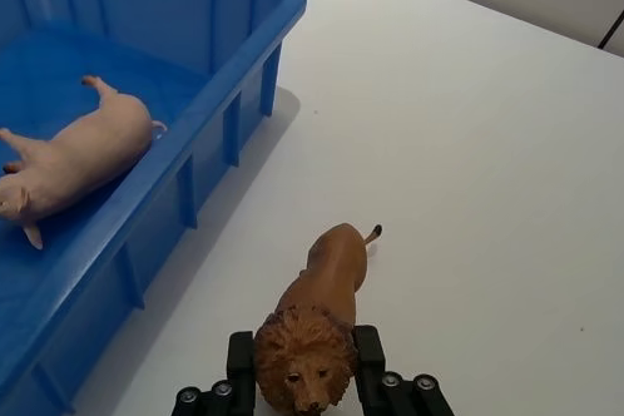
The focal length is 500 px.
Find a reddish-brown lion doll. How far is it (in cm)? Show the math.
Position in the image: (323, 283)
Edge pixels: (267, 318), (351, 333)
Size in the image = sqrt((351 - 267)^2 + (333 - 318)^2) = 85 px
Physical size: about 2.7 cm
Distance = focal length * physical size / size in the image = 500 * 2.7 / 85 = 15.9 cm
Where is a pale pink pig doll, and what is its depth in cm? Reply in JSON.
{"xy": [68, 164], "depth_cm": 21.1}
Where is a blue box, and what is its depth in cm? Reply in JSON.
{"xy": [282, 11], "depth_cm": 23.4}
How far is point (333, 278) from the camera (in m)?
0.170
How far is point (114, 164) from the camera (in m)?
0.228
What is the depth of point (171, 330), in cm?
20.4
